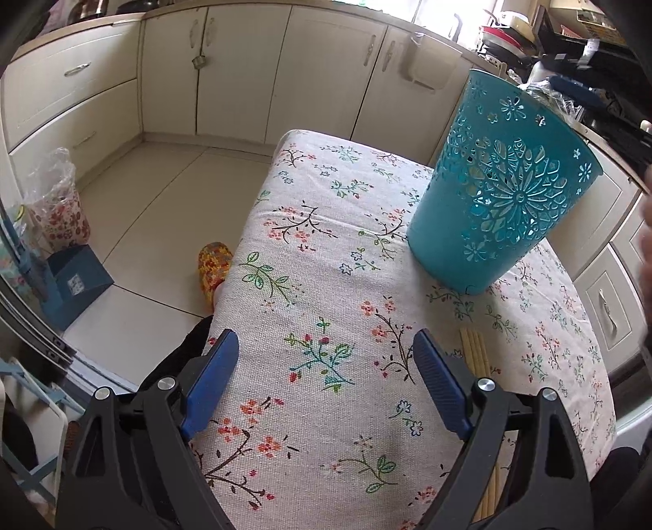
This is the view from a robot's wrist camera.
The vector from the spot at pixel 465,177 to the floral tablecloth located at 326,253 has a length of 113 millimetres.
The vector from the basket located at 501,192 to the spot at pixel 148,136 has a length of 1528 millimetres.
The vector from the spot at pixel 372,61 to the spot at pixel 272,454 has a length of 1096 millimetres.
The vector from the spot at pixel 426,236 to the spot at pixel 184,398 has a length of 195 millimetres.
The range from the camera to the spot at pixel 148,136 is 993 millimetres.
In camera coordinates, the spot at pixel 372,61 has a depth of 719 millimetres.
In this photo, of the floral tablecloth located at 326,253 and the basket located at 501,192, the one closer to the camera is the basket.
